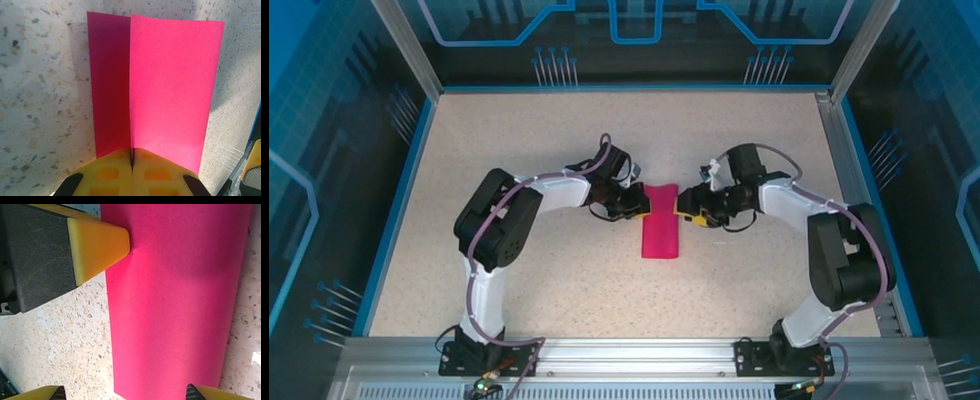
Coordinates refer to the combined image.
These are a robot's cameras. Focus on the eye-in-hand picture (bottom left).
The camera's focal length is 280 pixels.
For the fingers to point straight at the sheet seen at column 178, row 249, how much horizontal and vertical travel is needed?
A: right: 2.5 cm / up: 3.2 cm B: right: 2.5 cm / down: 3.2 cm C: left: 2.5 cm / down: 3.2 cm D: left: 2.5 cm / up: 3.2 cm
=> A: right: 2.5 cm / up: 3.2 cm
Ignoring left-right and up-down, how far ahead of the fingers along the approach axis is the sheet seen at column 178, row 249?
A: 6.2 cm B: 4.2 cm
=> A: 6.2 cm
